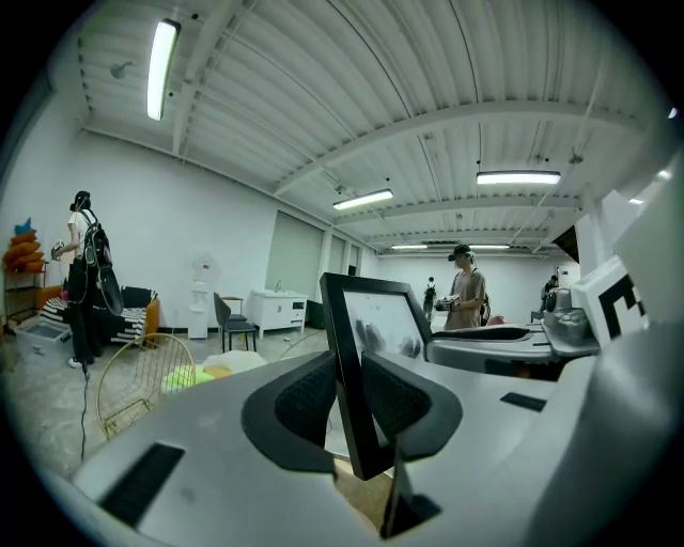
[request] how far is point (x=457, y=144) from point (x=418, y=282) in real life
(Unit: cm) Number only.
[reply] 408
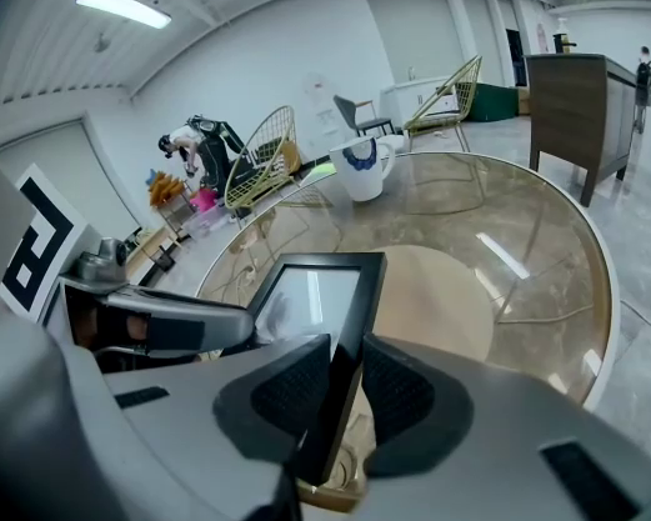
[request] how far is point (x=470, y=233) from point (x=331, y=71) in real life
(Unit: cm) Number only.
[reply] 303
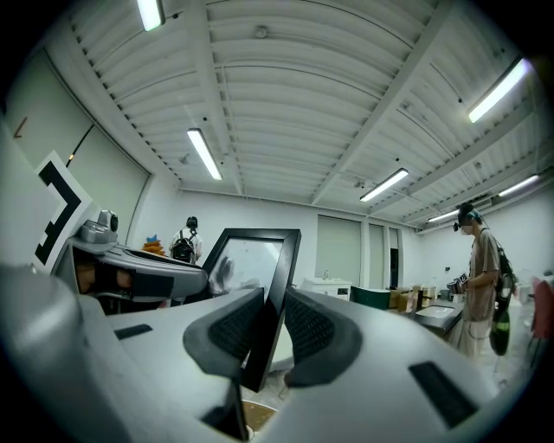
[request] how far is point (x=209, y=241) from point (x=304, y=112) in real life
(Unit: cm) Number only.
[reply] 317
